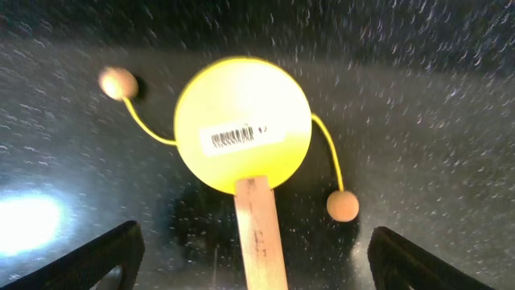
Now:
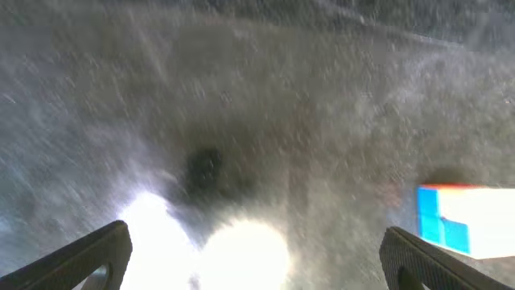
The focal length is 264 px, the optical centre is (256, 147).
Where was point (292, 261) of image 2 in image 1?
out of view
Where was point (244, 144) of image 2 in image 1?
out of view
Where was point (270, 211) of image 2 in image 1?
out of view
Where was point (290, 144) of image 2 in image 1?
out of view
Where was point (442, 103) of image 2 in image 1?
out of view
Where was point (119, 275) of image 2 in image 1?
on the gripper
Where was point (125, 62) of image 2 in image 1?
out of view
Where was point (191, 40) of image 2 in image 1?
out of view
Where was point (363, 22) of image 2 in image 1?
out of view
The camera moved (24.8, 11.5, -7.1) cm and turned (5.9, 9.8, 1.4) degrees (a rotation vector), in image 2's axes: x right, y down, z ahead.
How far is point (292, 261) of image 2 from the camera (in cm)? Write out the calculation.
Same point in image 1: out of view, so can't triangulate
Depth by eye ≈ 22.7 cm
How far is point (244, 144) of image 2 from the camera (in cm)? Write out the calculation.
Same point in image 1: out of view, so can't triangulate
Depth by eye ≈ 22.6 cm
